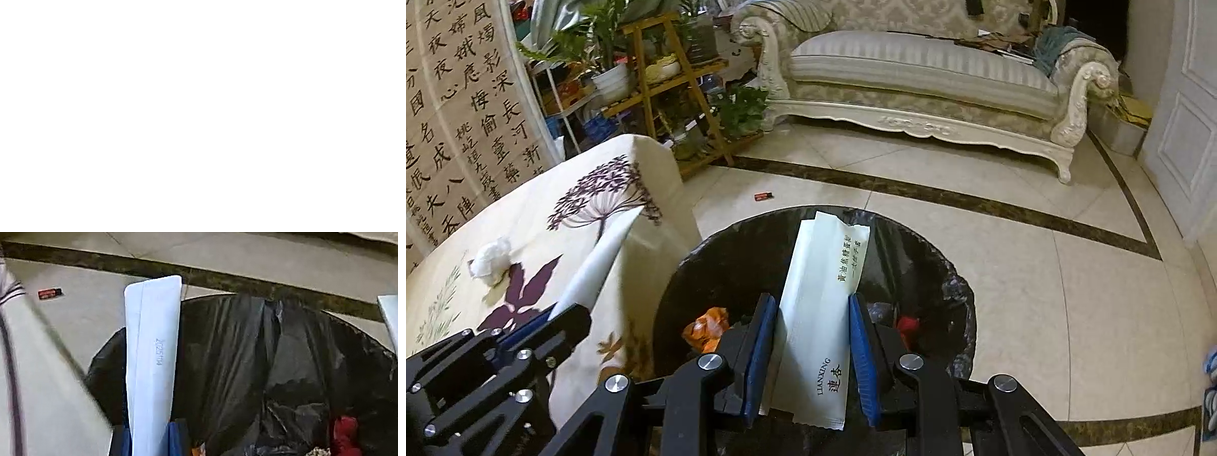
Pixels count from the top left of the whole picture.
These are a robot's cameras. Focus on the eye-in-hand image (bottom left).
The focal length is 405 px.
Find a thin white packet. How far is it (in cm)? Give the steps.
Pixel: (154, 369)
Opposite edges: (126, 388), (173, 391)
Span in the image = √((173 - 126)² + (391 - 388)²) = 47 px
Real span ≈ 1.5 cm
Distance from the camera = focal length × real span / span in the image = 405 × 1.5 / 47 = 12.9 cm
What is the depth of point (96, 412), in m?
0.173
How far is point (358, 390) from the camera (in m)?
0.334
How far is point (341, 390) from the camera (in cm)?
34.4
